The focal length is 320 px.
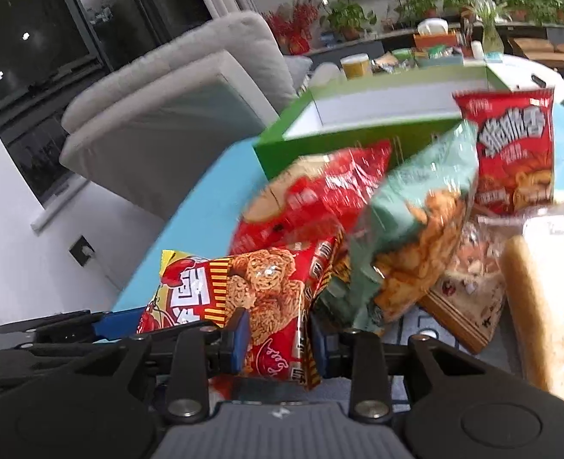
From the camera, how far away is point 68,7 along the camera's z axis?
3.048ft

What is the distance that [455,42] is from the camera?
911mm

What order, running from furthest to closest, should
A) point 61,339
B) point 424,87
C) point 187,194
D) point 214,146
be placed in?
point 187,194, point 214,146, point 424,87, point 61,339

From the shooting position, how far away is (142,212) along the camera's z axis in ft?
4.304

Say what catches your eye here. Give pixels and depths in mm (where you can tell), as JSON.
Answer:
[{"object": "upright red bag", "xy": [511, 152], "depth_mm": 189}, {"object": "open green box", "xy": [361, 126]}, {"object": "clear nut bag", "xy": [472, 280]}, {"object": "green bag", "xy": [416, 220], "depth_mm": 128}]

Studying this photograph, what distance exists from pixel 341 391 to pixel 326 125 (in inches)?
16.29

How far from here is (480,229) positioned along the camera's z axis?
0.191 metres

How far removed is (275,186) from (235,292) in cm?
9.1

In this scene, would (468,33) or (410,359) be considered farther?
(468,33)

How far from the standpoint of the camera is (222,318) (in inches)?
6.07

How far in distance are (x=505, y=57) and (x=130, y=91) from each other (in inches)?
47.88

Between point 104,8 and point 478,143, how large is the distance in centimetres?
184.7

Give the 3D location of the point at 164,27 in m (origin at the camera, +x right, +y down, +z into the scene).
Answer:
(-0.702, -1.224, 1.548)

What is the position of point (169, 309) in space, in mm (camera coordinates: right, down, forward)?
(-62, 44, 165)

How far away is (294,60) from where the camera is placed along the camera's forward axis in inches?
30.80

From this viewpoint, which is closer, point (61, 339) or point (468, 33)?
point (61, 339)

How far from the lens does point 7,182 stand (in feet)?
2.389

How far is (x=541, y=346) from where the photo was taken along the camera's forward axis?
102mm
